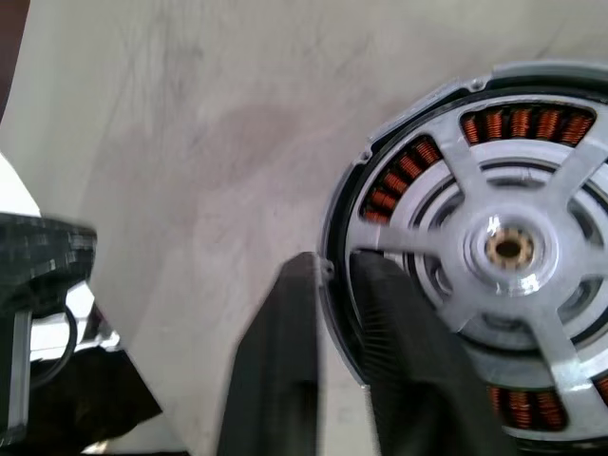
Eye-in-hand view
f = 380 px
What margin of depth does pixel (x=164, y=248) have over the motor housing @ (x=493, y=256) (inches)?
Answer:
Close to 5.2 in.
which is deeper pixel (x=167, y=284) or pixel (x=356, y=331)
Answer:
Pixel (x=167, y=284) is further.
Pixel (x=476, y=211) is how far from the camera (inches)?
Answer:
Estimated at 3.6 in.
How far away from the viewer does pixel (x=505, y=349) sit (inches)?
Answer:
3.4 in or so.
which of pixel (x=590, y=160) and pixel (x=277, y=222) does the camera see from farther away
Answer:
It's pixel (x=277, y=222).
